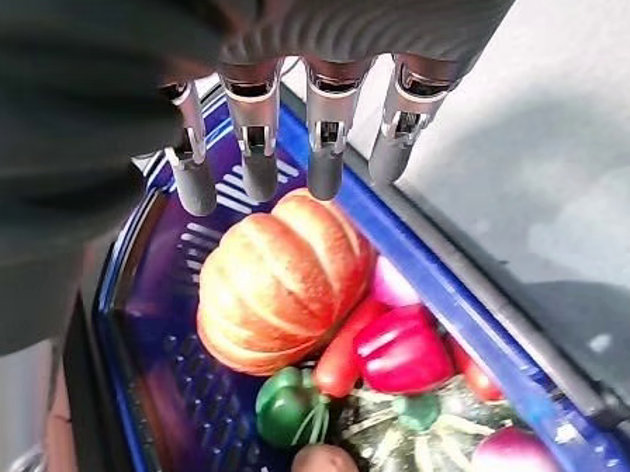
Depth estimate for the spot at pixel (14, 437), please. Tell me briefly.
Answer: Looks like 66 mm.
Tell which is farther away: the spot at pixel (522, 207) or the spot at pixel (277, 443). Tell me briefly.
Answer: the spot at pixel (522, 207)
depth of the spot at pixel (153, 146)
Tell me briefly.
Answer: 67 mm or so.
please estimate depth for the spot at pixel (398, 92)
Tell me briefly.
Answer: 138 mm.
